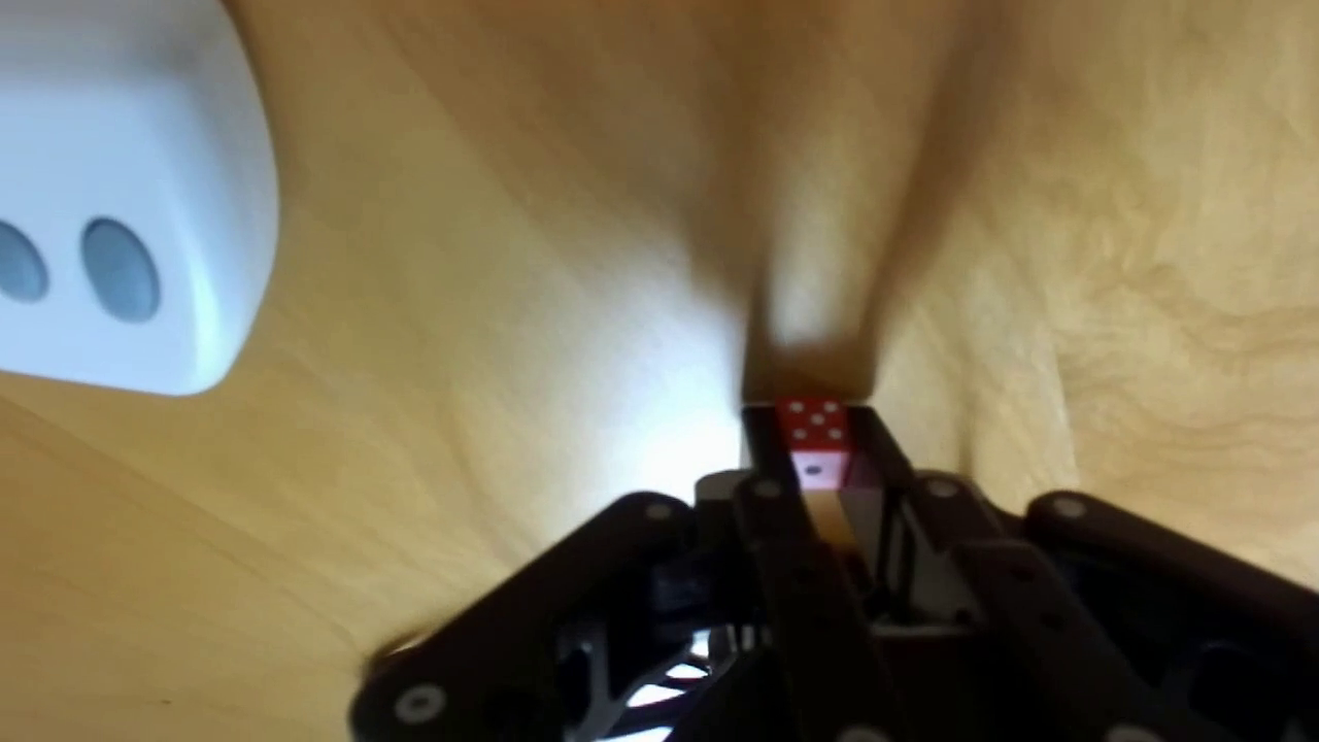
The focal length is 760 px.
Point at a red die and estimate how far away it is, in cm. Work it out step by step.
Location: (812, 418)
Endpoints: (809, 397), (823, 488)
Size in pixels = √((823 − 809)² + (488 − 397)²) = 92 px
Physical size ≈ 2.0 cm
Distance = focal length × physical size / size in pixels = 760 × 2.0 / 92 = 16.5 cm
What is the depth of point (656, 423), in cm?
17.2
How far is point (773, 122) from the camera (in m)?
0.119
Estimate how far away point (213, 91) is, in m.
0.092
